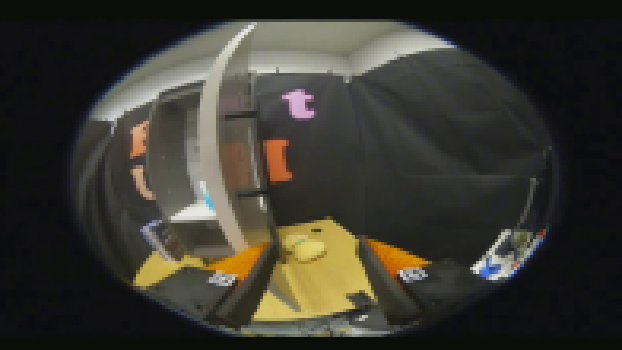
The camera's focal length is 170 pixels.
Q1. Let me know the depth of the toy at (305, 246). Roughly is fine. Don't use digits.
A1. Sixty-eight centimetres.

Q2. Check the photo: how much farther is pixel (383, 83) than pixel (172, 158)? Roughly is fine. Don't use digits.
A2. Forty-two centimetres.

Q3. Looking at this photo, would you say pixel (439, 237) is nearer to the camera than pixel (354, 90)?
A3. Yes.

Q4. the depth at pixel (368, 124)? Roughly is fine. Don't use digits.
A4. One hundred fourteen centimetres.

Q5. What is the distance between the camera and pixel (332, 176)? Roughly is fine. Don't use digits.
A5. One hundred fifteen centimetres.

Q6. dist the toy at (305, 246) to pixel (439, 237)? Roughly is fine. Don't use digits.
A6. Eighty-one centimetres.

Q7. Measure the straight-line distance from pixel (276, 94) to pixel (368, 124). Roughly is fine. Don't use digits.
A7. Seventy centimetres.

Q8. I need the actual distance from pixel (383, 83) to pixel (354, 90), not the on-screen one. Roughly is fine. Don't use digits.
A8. Twenty-eight centimetres.

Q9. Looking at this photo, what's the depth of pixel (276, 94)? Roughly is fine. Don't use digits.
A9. One hundred one centimetres.

